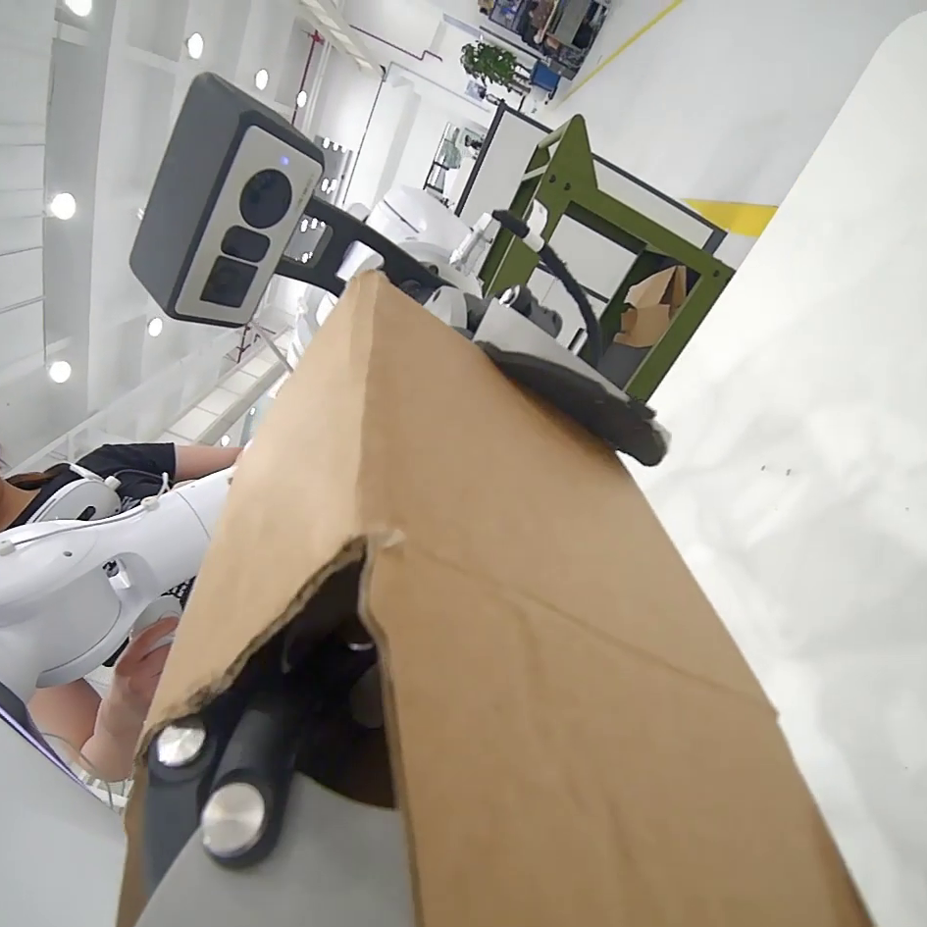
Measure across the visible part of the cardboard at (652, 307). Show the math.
Real size ≈ 15.3 cm
Edge pixels: (642, 347), (663, 270)
Apparent size = √((663 - 642)² + (347 - 270)²) = 80 px
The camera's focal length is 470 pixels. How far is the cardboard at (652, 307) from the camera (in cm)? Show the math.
Distance from the camera = focal length × real size / apparent size = 470 × 15.3 / 80 = 89.9 cm
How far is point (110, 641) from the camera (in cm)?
41.7
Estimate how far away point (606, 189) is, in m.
1.224
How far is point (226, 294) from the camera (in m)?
0.154
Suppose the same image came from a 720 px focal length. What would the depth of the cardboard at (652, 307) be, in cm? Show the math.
Distance from the camera = focal length × real size / apparent size = 720 × 15.3 / 80 = 137.7 cm
